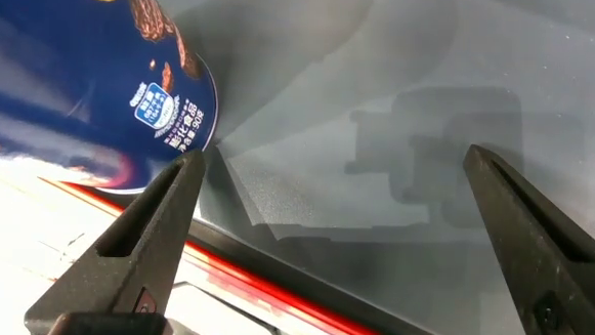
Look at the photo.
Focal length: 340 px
Q: What's the camera depth reading for the spot at pixel x=395, y=251? Reply in plain English.
A: 148 millimeters or so.
Q: What's the camera depth reading for the spot at pixel x=468, y=24? Reply in plain English.
A: 149 millimeters or so.
Q: What's the camera depth reading for the spot at pixel x=535, y=125? Reply in plain English.
A: 144 millimeters or so.
Q: What's the camera depth reading for the spot at pixel x=334, y=168? Reply in plain English.
A: 154 millimeters or so.
